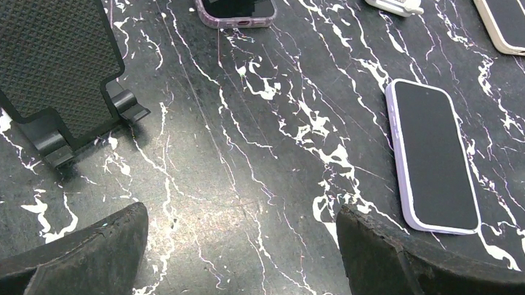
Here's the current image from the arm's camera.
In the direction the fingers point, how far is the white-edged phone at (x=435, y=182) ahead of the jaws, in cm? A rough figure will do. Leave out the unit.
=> 9
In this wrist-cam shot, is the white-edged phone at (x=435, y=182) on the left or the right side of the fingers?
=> right
